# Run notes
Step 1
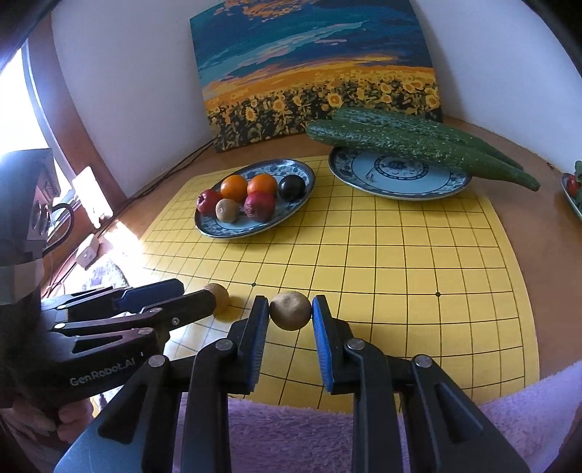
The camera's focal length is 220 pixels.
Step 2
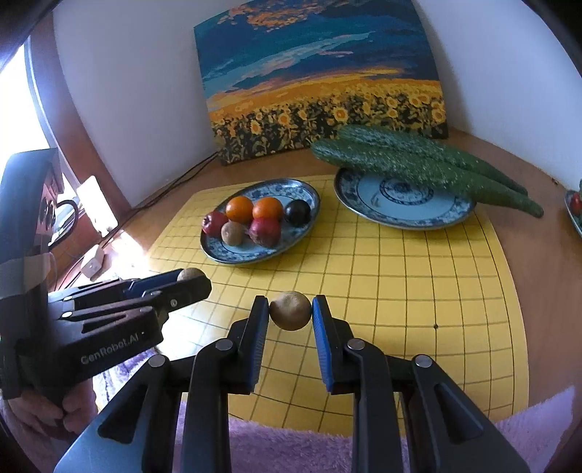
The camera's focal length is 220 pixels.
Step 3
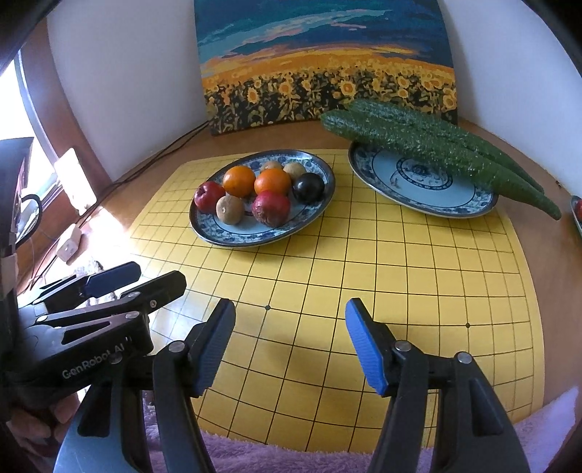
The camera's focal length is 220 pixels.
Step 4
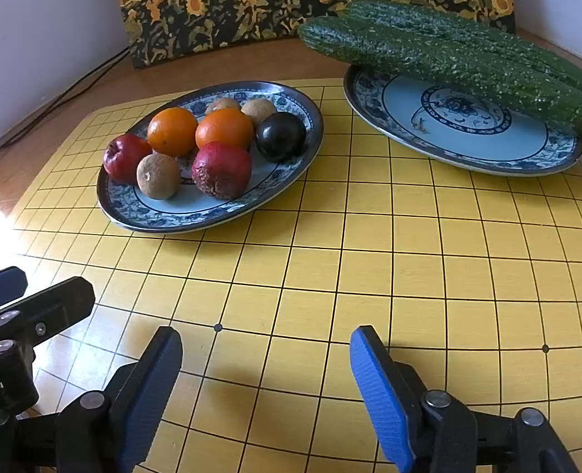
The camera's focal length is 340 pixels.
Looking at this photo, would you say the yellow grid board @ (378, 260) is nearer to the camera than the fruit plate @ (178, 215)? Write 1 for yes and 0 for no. 1
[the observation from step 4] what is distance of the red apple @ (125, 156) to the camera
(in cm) Its depth is about 18.1 cm.
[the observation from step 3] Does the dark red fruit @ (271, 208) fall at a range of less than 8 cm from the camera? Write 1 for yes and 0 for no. 0
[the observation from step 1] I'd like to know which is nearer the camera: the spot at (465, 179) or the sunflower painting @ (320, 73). The spot at (465, 179) is closer.
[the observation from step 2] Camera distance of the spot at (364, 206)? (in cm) 22.8 cm or so.
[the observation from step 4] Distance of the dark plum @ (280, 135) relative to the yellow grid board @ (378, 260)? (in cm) About 8.2 cm.
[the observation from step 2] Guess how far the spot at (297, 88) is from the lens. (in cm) Close to 35.5 cm.
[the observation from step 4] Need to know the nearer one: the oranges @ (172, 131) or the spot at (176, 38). The oranges @ (172, 131) is in front.
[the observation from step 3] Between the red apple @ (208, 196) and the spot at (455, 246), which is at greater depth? the red apple @ (208, 196)
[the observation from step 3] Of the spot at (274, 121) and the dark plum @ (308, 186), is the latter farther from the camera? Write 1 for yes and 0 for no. 0
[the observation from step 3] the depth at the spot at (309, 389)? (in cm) That's 11.0 cm.
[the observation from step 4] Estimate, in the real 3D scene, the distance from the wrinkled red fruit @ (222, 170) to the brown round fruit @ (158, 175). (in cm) Straight line: 4.0 cm.
